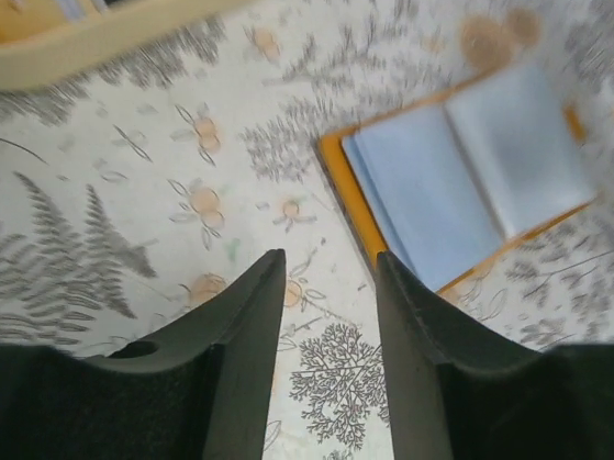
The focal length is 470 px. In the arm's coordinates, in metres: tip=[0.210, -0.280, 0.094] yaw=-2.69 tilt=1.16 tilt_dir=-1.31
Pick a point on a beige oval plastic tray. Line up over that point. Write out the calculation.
Beige oval plastic tray: pixel (23, 65)
Spot straight below the gripper: (263, 281)
Gap right in the picture ≈ -0.105 m
Gap up in the picture ≈ 0.075 m
Picture right, in the arm's axes = (cos(yaw), sin(yaw)) = (cos(-2.69), sin(-2.69)) = (-0.900, -0.436)
Picture up, in the arm's axes = (-sin(yaw), cos(yaw)) = (0.436, -0.900)
Move = gap right × picture right + gap up × picture up = -0.105 × (-0.900, -0.436) + 0.075 × (0.436, -0.900) = (0.127, -0.022) m
Goal = tip + move = (0.210, -0.280) + (0.127, -0.022) = (0.337, -0.302) m
Distance to move = √(0.127² + (-0.022)²) = 0.129 m
Already lined up (within 0.02 m)? 0.129 ≥ 0.02, so no
